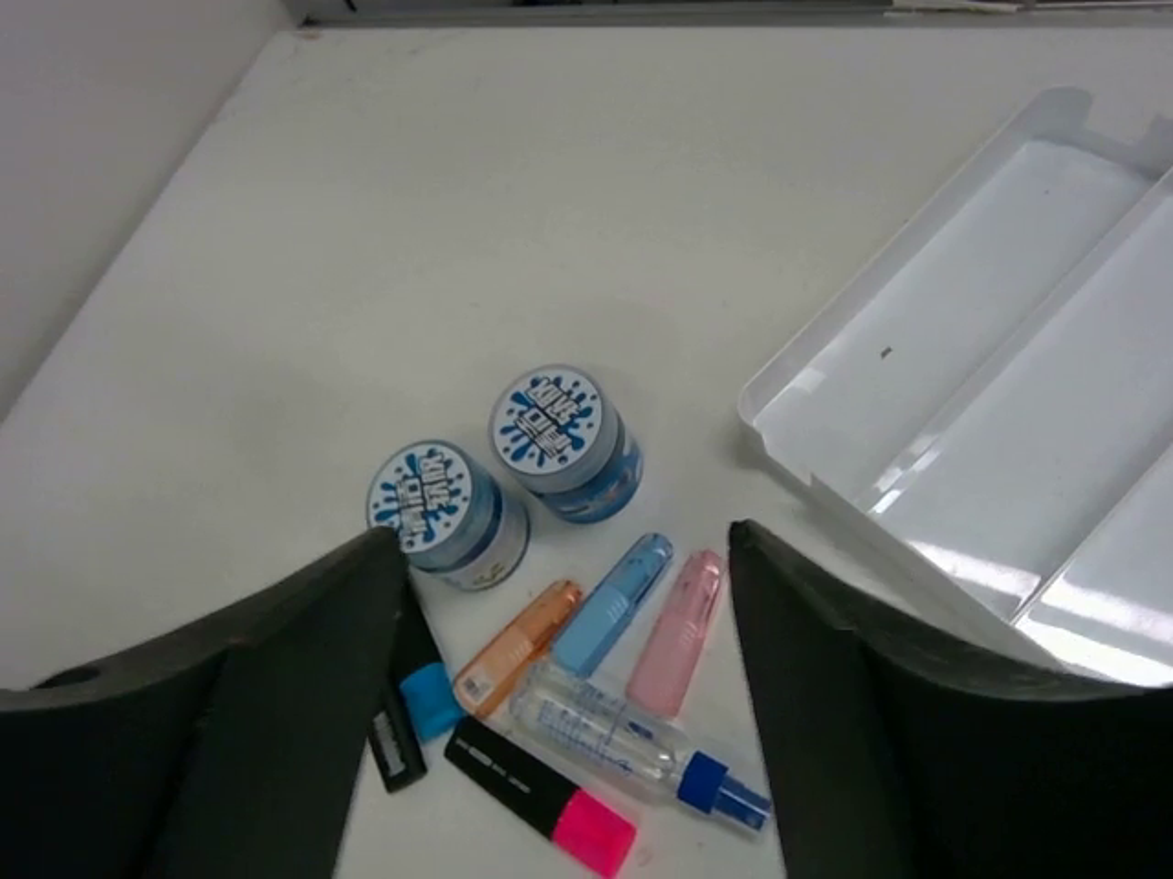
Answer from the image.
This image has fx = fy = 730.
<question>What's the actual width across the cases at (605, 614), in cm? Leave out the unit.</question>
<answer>2.4</answer>
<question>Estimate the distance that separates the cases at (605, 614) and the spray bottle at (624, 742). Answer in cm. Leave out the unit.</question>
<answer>6.1</answer>
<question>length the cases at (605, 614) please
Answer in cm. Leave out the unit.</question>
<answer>8.3</answer>
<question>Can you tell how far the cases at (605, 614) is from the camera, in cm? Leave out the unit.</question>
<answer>36.8</answer>
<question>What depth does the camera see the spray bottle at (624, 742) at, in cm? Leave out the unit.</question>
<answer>34.2</answer>
